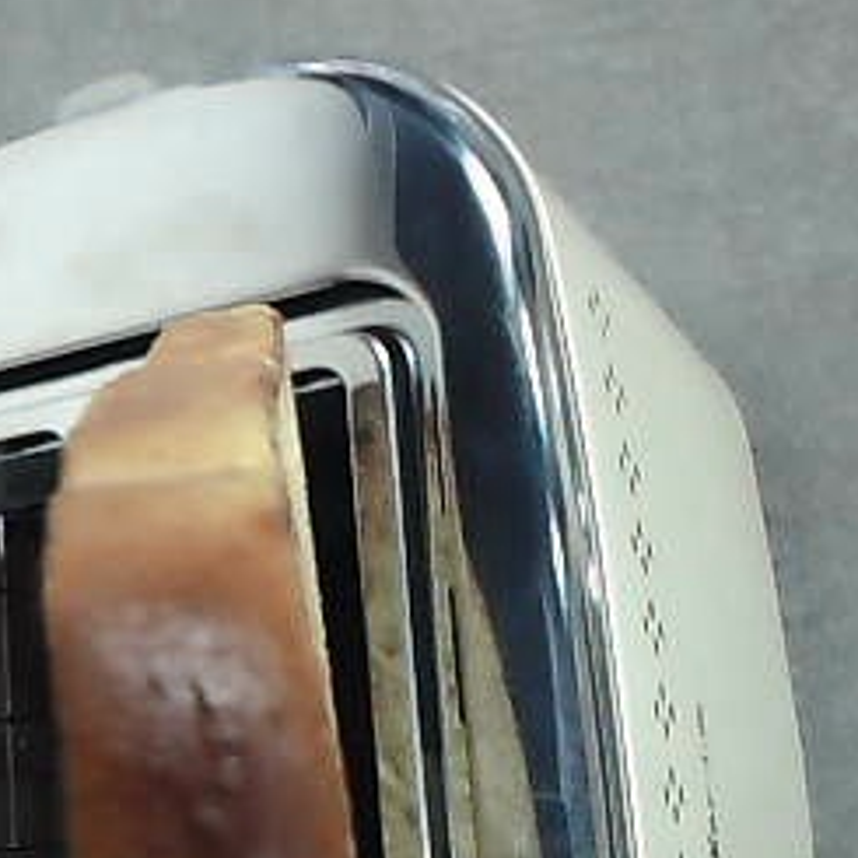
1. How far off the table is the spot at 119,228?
0.180 m
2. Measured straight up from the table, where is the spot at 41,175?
0.179 m
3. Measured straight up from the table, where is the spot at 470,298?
0.179 m
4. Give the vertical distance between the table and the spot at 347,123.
0.179 m
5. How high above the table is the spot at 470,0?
0.000 m
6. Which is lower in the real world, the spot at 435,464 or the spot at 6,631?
The spot at 6,631
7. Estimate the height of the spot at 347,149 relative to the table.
0.179 m
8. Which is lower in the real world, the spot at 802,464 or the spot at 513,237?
The spot at 802,464
